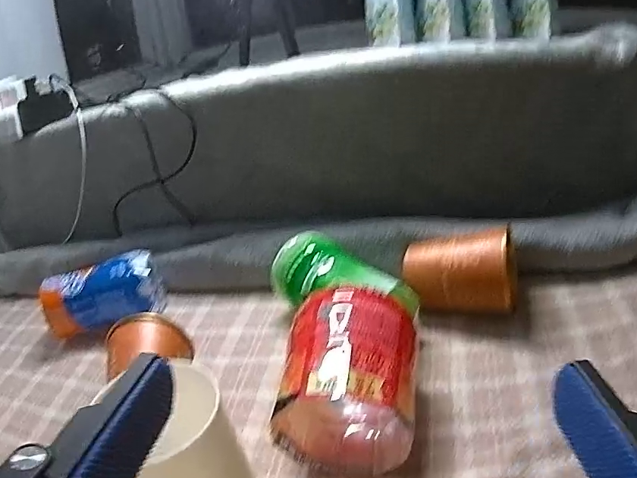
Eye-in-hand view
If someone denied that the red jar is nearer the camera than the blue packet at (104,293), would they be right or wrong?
wrong

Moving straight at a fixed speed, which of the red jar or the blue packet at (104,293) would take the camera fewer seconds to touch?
the red jar

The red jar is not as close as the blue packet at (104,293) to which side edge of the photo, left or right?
left

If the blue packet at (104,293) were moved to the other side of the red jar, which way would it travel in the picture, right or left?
right

